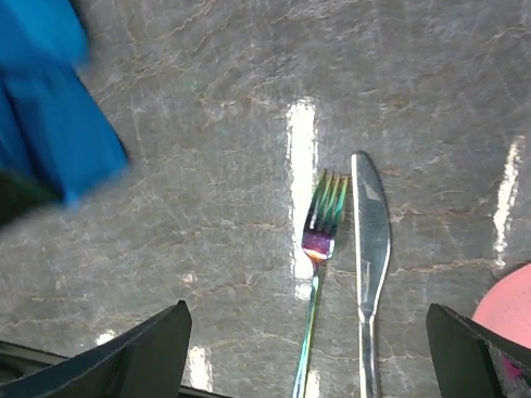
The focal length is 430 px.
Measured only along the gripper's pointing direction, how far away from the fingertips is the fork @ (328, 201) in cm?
13.1

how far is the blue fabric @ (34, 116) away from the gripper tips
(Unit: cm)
30.1

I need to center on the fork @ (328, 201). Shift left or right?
right

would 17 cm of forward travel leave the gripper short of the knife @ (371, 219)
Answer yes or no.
No.

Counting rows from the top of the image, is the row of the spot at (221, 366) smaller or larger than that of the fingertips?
Larger.

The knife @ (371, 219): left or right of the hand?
right

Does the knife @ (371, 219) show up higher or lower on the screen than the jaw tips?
Higher.

